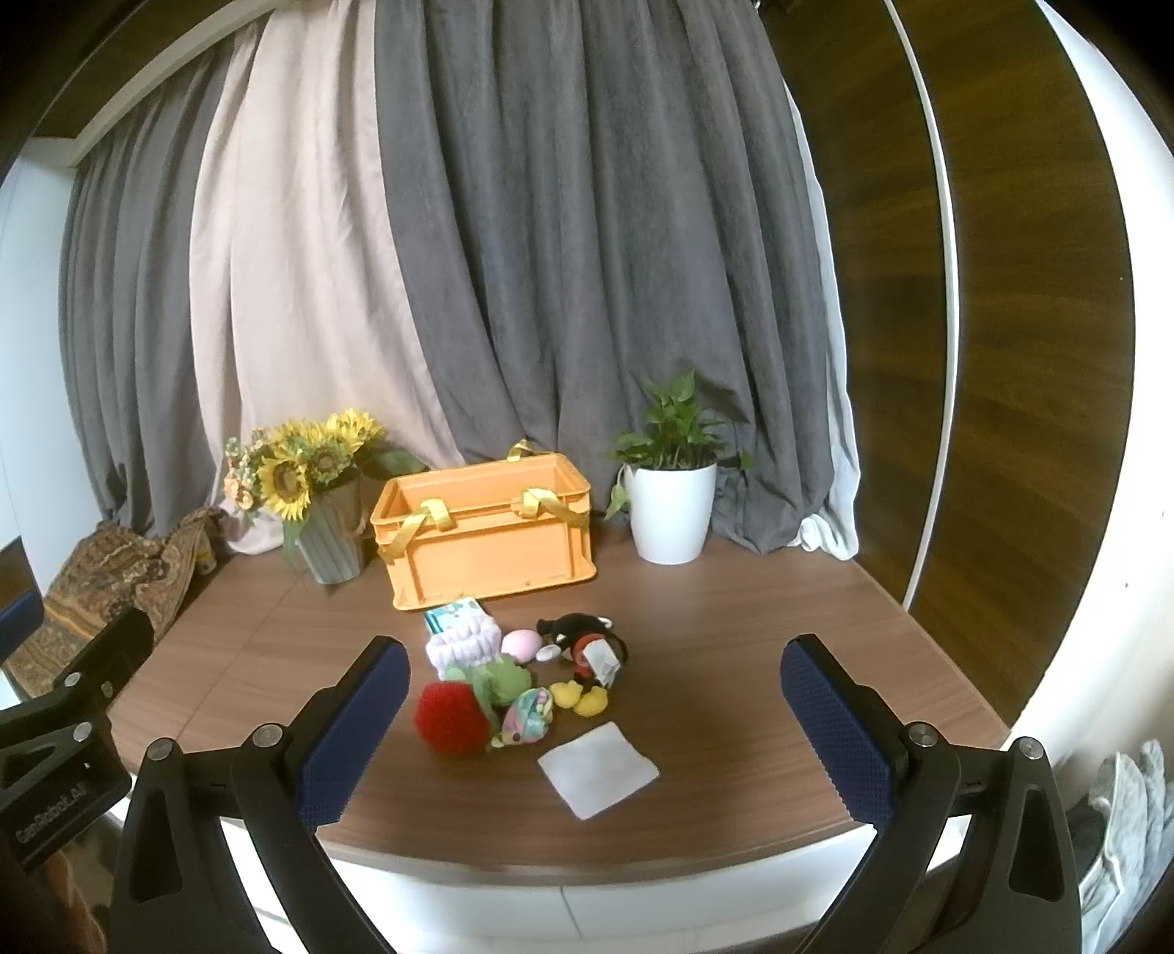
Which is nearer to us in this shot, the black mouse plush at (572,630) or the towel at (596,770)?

towel

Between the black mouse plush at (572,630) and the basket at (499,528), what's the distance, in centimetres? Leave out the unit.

18.2

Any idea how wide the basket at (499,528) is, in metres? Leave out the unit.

0.276

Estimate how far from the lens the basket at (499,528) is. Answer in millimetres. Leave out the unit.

568

